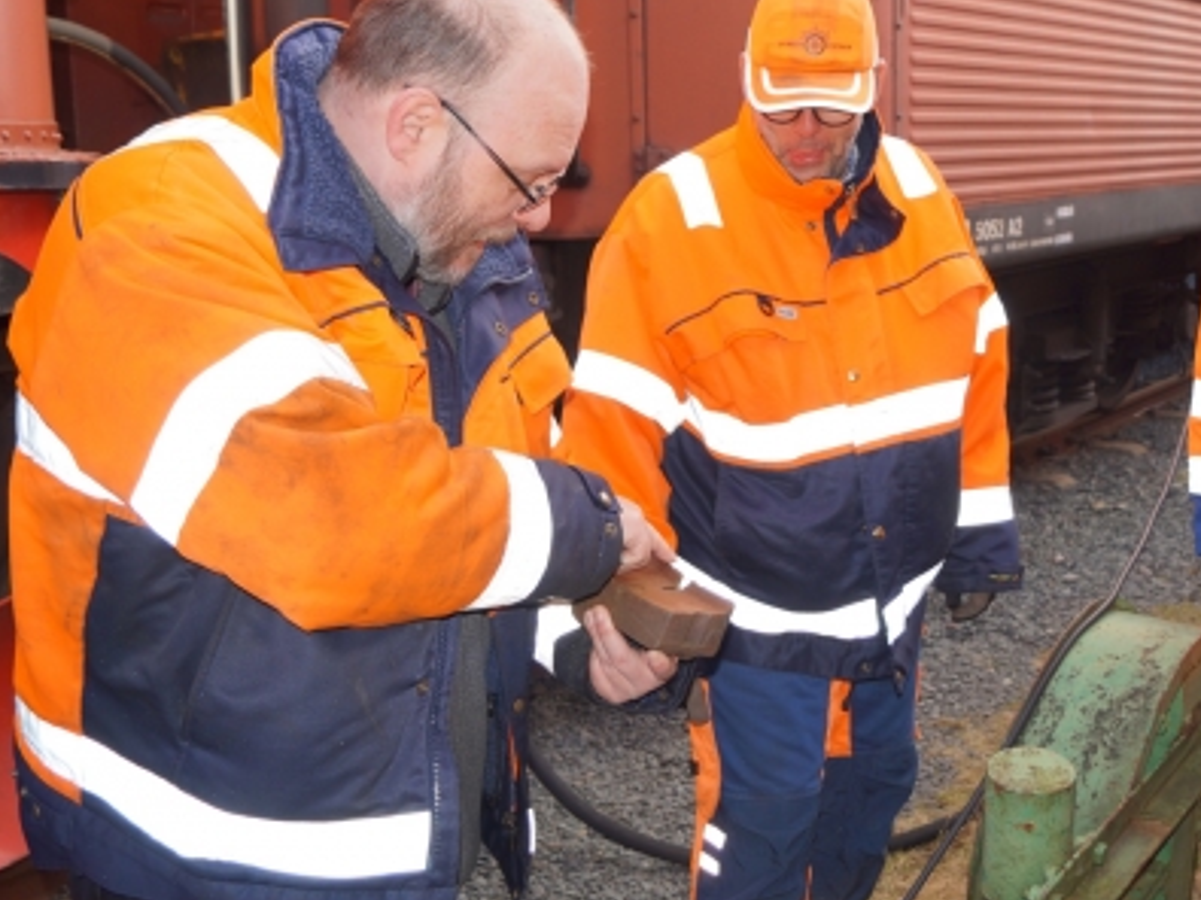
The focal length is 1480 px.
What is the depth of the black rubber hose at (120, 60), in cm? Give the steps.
Endpoints: (47, 17), (187, 109)
Physical size ≈ 43.5 cm
Apparent size = √((187 − 47)² + (109 − 17)²) = 168 px
Depth = focal length × physical size / apparent size = 1480 × 43.5 / 168 = 383.2 cm
